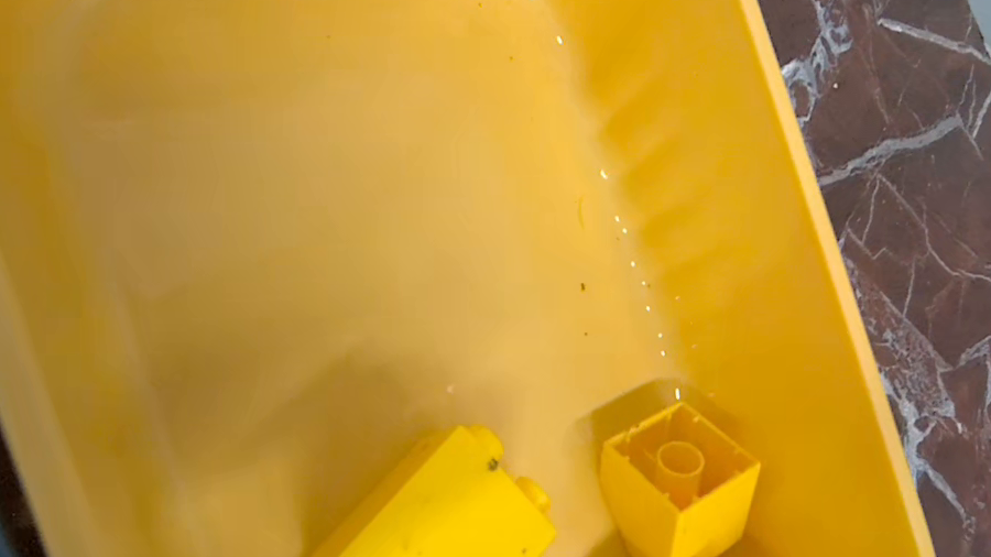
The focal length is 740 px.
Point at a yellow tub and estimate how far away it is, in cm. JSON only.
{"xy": [313, 19], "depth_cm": 18.6}
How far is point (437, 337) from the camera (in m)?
0.193
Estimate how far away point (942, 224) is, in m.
0.322
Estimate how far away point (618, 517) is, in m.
0.209
